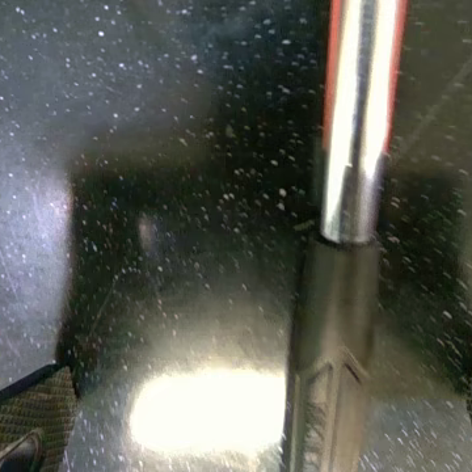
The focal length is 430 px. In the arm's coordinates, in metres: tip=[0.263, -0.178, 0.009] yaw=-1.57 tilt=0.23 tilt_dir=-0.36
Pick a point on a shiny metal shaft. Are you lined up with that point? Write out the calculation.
Shiny metal shaft: at (359, 118)
Going straight down, the gripper lands at: (276, 361)
Error right in the picture ≈ 0.017 m
Error up in the picture ≈ 0.054 m
Picture right, in the arm's axes = (cos(yaw), sin(yaw)) = (cos(-1.57), sin(-1.57)) = (0.001, -1.000)
Picture up, in the arm's axes = (-sin(yaw), cos(yaw)) = (1.000, 0.001)
Move = error right × picture right + error up × picture up = 0.017 × (0.001, -1.000) + 0.054 × (1.000, 0.001) = (0.054, -0.017) m
Goal = tip + move = (0.263, -0.178) + (0.054, -0.017) = (0.317, -0.195) m
Length of the move = √(0.054² + (-0.017)²) = 0.057 m
Lined up (within 0.02 m)? 0.057 ≥ 0.02, so no
